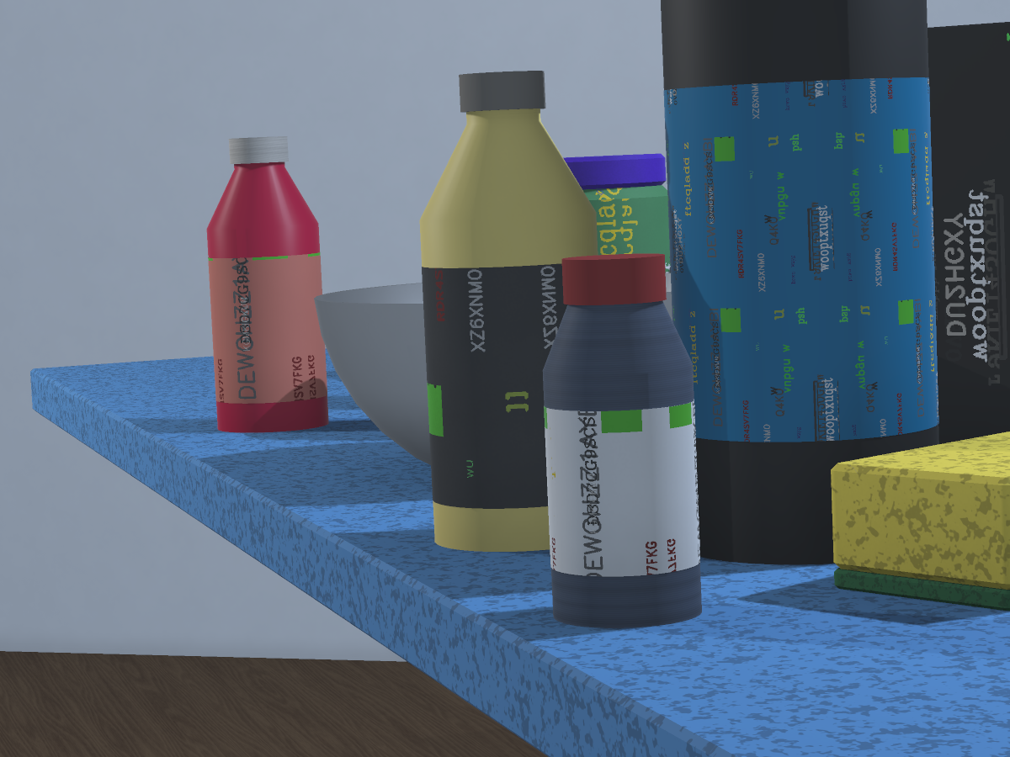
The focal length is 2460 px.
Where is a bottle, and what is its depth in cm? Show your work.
Location: (620, 450)
Endpoints: (612, 255), (628, 627)
Apparent size = √((628 - 612)² + (627 - 255)²) = 372 px
Actual size ≈ 10.7 cm
Distance from the camera = focal length · actual size / apparent size = 2460 · 10.7 / 372 = 70.8 cm
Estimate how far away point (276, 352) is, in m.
1.25
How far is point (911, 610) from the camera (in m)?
0.71
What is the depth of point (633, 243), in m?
1.15
